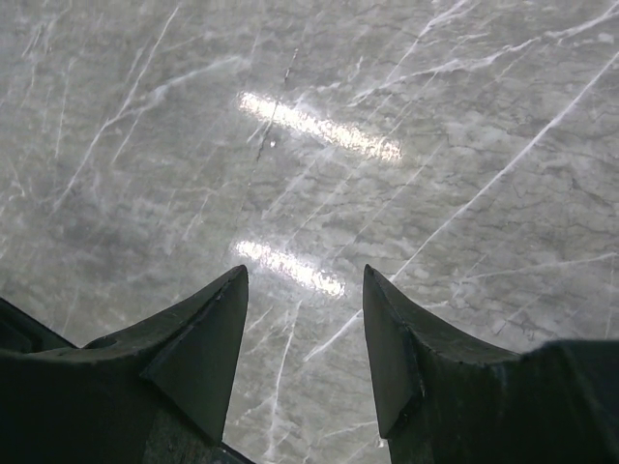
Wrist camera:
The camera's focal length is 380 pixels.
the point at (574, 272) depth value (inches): 9.5
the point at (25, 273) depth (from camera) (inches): 15.6
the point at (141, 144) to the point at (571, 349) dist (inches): 14.5
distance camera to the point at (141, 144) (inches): 13.5
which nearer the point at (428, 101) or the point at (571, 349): point at (571, 349)
